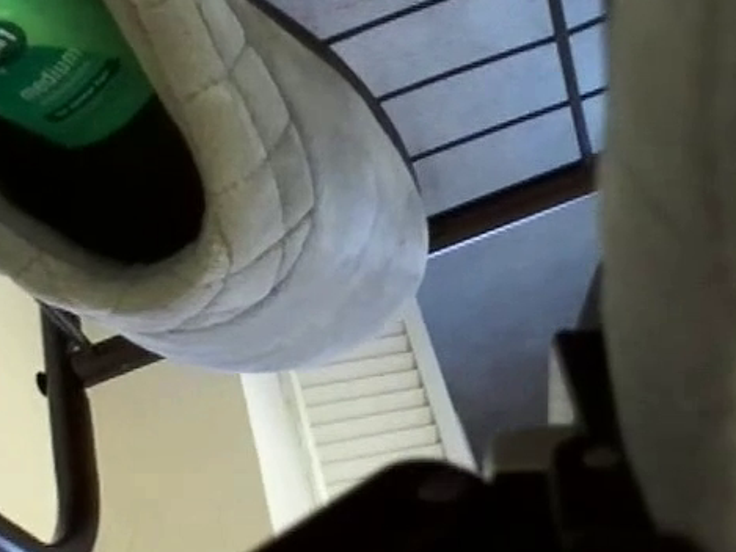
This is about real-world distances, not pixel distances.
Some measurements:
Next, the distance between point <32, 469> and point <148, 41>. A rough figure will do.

97 centimetres

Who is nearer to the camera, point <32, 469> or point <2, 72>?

point <2, 72>

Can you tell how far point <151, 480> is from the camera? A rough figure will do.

132 centimetres

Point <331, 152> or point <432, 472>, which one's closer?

point <432, 472>

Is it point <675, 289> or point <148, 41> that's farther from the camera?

point <148, 41>

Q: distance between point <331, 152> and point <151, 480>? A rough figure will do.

109 centimetres

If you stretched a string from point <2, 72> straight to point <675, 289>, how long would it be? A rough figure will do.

18 centimetres

